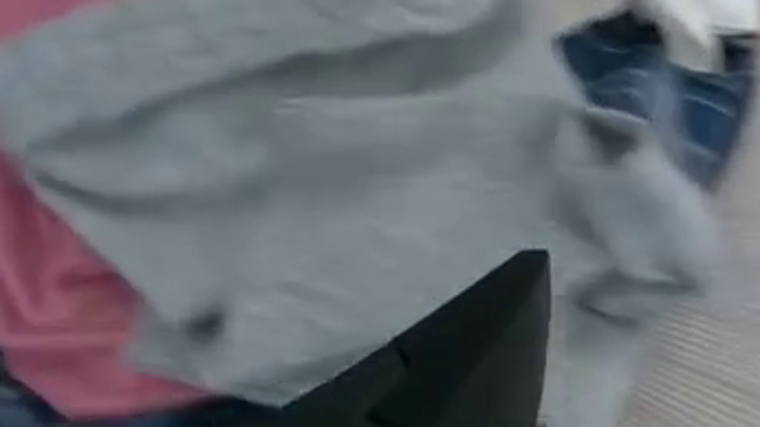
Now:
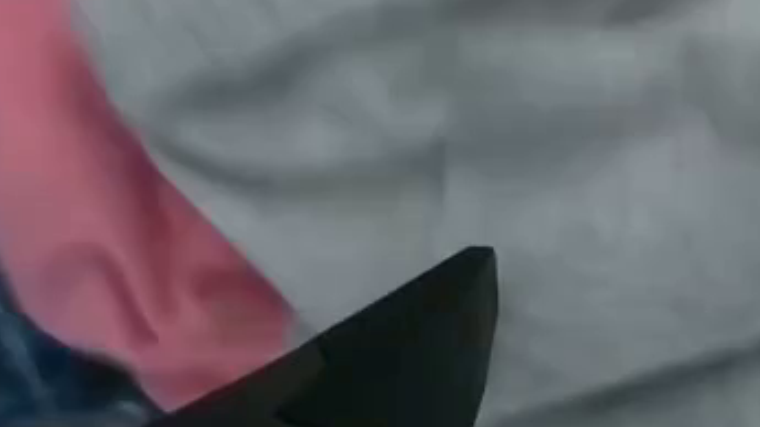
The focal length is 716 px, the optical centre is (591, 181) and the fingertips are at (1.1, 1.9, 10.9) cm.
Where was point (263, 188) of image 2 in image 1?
[121, 208]
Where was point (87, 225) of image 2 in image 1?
out of view
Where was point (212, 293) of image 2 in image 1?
[73, 288]
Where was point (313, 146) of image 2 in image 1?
[163, 176]
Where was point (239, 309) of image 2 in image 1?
[96, 300]
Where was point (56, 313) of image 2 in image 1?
out of view
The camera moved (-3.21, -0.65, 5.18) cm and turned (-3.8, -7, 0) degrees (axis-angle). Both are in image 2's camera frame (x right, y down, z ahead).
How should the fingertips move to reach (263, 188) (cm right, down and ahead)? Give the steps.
In image 1: (121, 208)
Lens distortion: small, but the point shifts too little to triangulate reliably
Depth ≈ 13.4 cm
Right of the camera = (x - centre x) * depth / focal length = (263 - 591) * 13.4 / 716 = -6.1 cm
Down from the camera = (y - centre y) * depth / focal length = (188 - 181) * 13.4 / 716 = 0.1 cm
Offset = (right, down, depth) - fingertips = (-6.1, 0.1, 13.4) - (1.1, 1.9, 10.9) = (-7.2, -1.8, 2.5) cm
Between the fingers? no
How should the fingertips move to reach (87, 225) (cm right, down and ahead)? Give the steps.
In image 1: out of view, so can't triangulate
Depth ≈ 13.4 cm
Right of the camera ≈ -9.6 cm
Down from the camera ≈ 0.8 cm
Offset = (right, down, depth) - fingertips = (-9.6, 0.8, 13.4) - (1.1, 1.9, 10.9) = (-10.7, -1.1, 2.5) cm
Between the fingers? no
